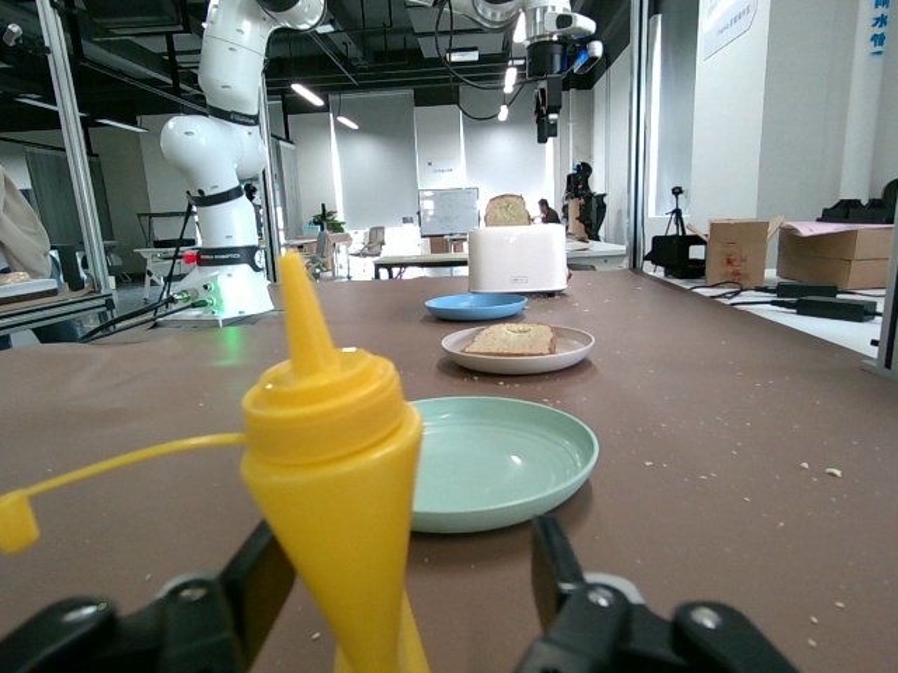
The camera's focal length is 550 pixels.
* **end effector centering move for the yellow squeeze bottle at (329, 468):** 2 centimeters left / 4 centimeters up.
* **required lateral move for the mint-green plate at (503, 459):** Right.
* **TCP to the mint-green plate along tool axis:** 24 centimeters.
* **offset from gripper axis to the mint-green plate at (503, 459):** 5 centimeters right / 6 centimeters down.
